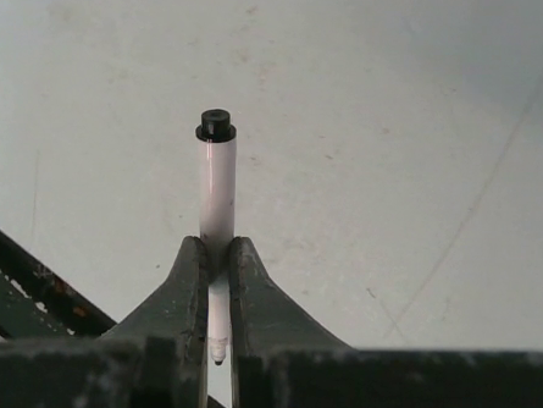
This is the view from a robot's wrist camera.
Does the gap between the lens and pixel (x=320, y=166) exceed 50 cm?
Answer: No
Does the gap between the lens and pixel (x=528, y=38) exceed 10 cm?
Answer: Yes
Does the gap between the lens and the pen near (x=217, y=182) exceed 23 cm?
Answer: No
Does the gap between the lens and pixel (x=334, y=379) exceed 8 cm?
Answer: No
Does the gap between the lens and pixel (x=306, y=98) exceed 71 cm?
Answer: No
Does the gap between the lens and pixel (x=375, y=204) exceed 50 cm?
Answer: No
